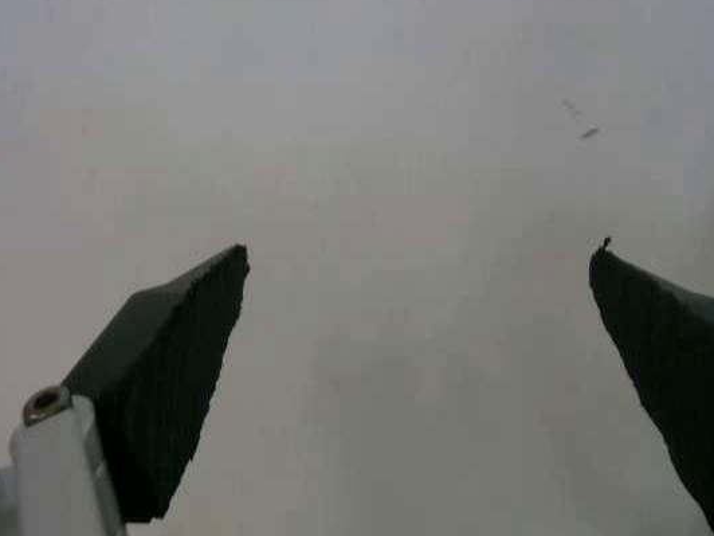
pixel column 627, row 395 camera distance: 34.3 centimetres
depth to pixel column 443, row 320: 34.5 centimetres
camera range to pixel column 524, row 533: 38.2 centimetres
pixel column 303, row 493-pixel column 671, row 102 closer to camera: pixel column 671, row 102
